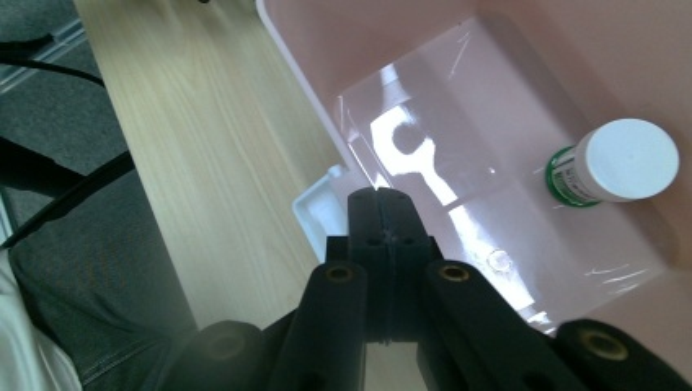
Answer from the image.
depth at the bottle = 170 mm
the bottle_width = 37 mm
